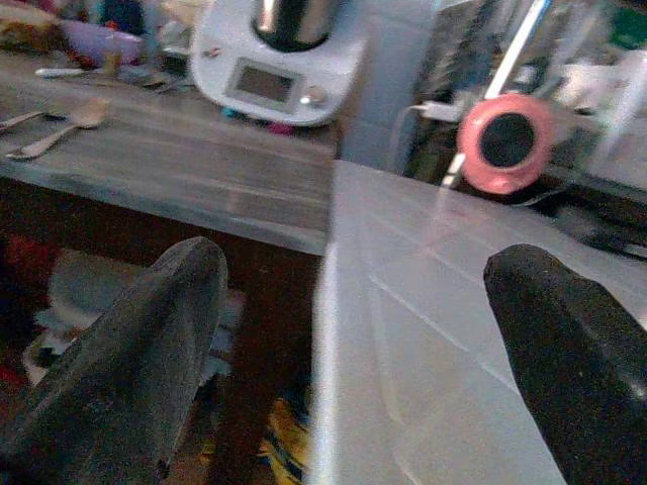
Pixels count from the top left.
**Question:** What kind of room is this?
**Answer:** It looks like a kitchen.

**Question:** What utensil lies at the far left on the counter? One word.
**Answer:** Spoon

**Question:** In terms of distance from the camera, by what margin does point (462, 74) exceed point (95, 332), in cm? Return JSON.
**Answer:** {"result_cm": 74.1}

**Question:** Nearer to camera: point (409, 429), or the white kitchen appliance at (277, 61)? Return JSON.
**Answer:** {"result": "point (409, 429)"}

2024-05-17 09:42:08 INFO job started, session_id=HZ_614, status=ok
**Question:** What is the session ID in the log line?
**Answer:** The session ID is HZ_614.

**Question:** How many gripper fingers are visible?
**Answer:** Two gripper fingers are visible.

